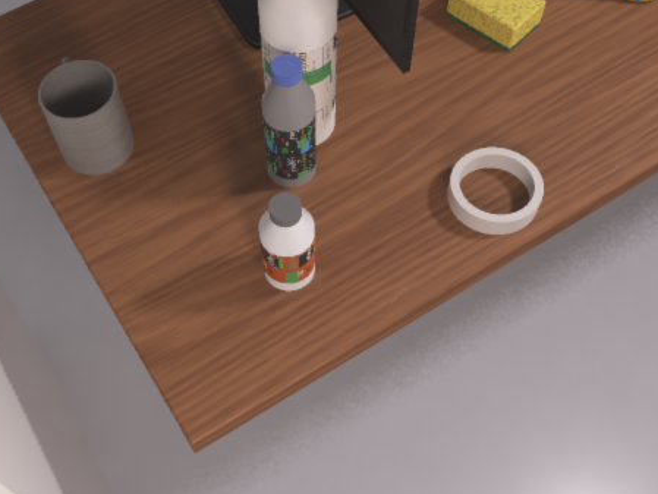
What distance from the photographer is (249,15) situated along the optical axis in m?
1.02

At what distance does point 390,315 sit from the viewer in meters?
0.82

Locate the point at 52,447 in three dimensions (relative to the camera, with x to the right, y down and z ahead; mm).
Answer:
(-327, 237, 957)

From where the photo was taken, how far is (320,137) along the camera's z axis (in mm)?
923

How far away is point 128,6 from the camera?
1.04 metres

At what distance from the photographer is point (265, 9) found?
2.539ft

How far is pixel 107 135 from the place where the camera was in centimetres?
86.7

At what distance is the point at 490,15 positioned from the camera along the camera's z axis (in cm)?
98.1

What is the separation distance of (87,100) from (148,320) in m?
0.28

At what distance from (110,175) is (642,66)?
61.9 centimetres

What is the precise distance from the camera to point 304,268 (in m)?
0.81

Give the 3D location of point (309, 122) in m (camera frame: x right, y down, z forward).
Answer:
(-0.020, -0.123, 0.824)
